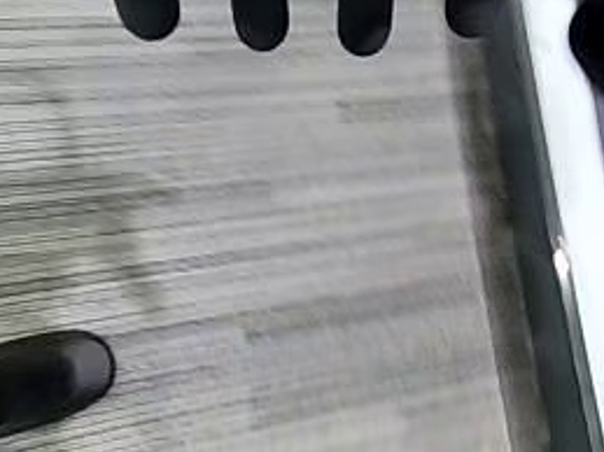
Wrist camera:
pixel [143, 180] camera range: 0.600 metres.
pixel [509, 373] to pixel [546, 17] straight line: 0.318 metres.
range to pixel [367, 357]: 0.627 metres.
